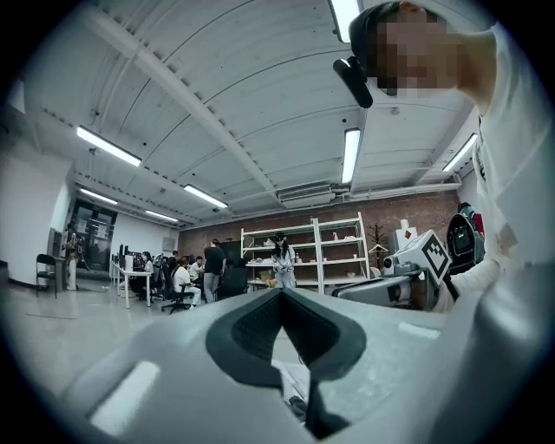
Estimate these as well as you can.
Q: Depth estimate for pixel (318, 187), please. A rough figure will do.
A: 3.0 meters.
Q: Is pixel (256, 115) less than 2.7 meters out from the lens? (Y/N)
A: Y.
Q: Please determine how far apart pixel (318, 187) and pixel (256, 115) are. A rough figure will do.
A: 2.1 meters.
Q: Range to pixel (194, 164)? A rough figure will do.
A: 2.3 meters.
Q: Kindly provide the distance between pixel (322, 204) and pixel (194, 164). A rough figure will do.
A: 3.3 meters.
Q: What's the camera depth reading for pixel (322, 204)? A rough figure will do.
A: 3.6 meters.
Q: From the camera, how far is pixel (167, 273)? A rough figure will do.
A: 2.0 meters.
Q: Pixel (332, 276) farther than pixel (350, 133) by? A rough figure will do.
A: 1.7 meters.
